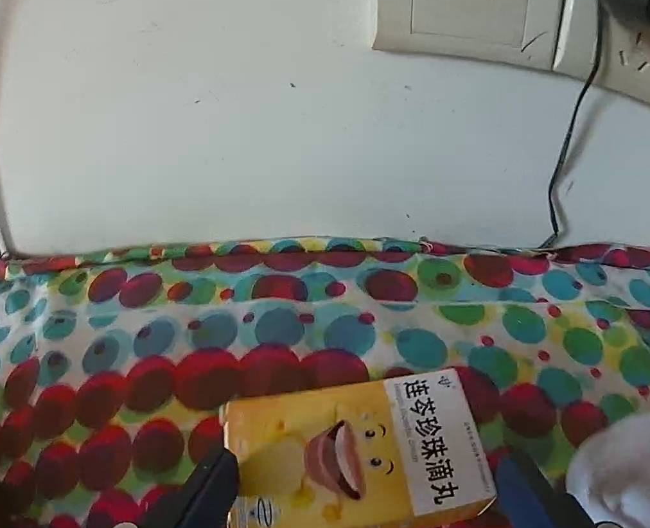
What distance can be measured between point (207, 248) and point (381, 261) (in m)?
0.109

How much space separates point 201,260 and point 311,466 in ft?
0.528

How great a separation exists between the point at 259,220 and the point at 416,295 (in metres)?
0.103

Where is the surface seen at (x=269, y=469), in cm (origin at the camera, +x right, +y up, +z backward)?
(-1.9, -6.4, -11.1)

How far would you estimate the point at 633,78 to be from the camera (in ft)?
0.458

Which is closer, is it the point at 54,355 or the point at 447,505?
the point at 447,505

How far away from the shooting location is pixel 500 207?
8.43 inches

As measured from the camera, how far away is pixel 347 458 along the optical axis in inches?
4.36

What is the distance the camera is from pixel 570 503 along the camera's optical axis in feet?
0.215

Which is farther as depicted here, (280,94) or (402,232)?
(402,232)

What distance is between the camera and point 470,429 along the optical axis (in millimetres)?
112

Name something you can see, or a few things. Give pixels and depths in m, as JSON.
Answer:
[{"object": "rolled white sock", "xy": [634, 486], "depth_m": 0.079}, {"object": "yellow medicine box", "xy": [358, 464], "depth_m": 0.109}]

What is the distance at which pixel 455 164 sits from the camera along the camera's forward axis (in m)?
0.201

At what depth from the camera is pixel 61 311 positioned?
21.7 cm

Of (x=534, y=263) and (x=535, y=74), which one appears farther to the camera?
(x=534, y=263)

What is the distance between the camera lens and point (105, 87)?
0.177 metres

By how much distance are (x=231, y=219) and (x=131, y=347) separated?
0.095 meters

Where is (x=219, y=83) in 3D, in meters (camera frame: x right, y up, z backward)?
(-0.054, 0.093, -0.179)
